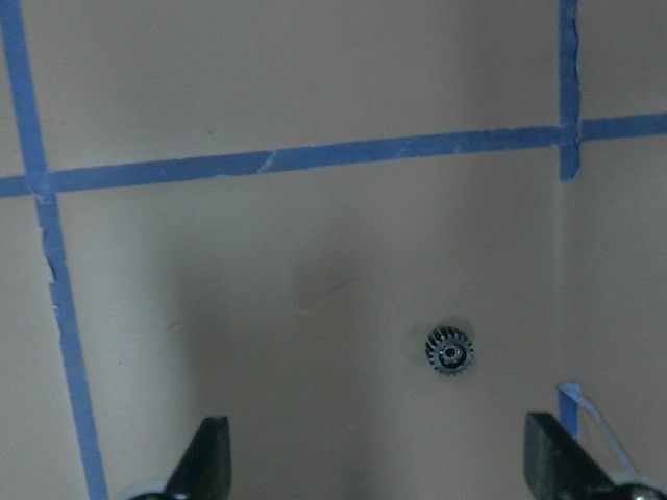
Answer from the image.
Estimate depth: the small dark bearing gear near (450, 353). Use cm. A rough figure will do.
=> 23 cm
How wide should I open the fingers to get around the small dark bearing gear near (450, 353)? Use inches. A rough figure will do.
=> 1 in
